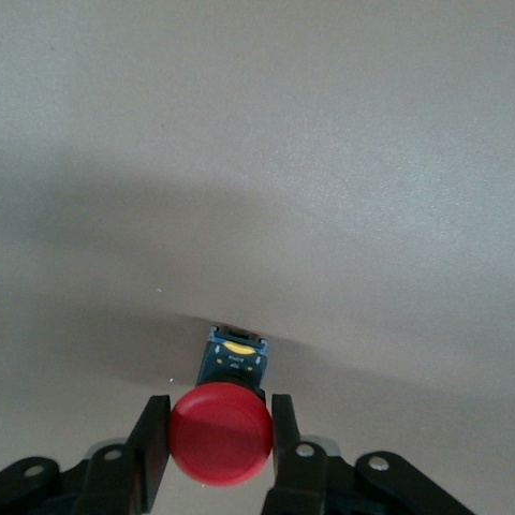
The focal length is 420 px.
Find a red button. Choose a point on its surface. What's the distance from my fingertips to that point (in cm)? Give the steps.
Where the fingertips would meet: pixel (220, 419), depth ~ 16.4 cm
Red button: pixel (220, 424), depth ~ 13.8 cm
Forward = object depth - fingertip depth = 13.8 - 16.4 = -2.6 cm
Right of the fingertips ~ 0.2 cm
Down from the fingertips ~ -0.8 cm
Straight-line distance = sqrt(forward**2 + right**2 + down**2) = sqrt((-2.6)**2 + 0.2**2 + (-0.8)**2) = 2.7 cm
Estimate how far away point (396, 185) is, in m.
0.211
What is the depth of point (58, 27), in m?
0.195
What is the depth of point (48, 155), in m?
0.205
